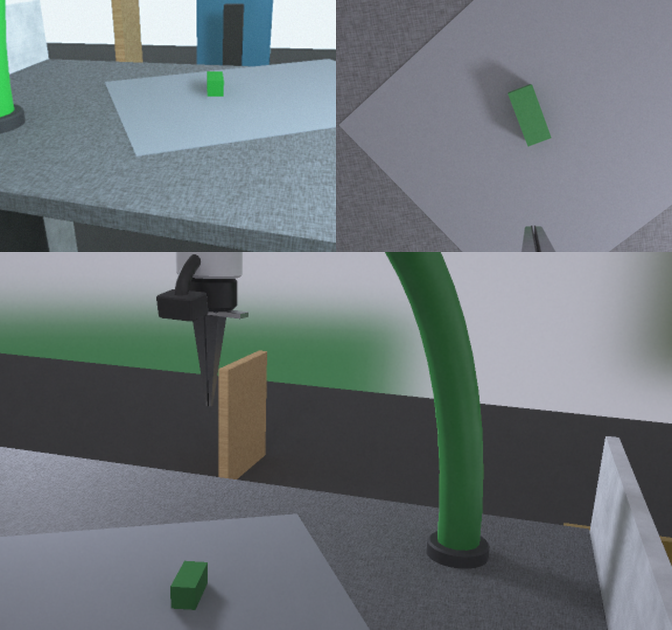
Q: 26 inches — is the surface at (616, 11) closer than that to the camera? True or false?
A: true
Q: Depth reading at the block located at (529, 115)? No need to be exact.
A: ~13 inches
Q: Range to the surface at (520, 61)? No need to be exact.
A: ~14 inches
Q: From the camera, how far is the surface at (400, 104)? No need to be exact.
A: ~14 inches
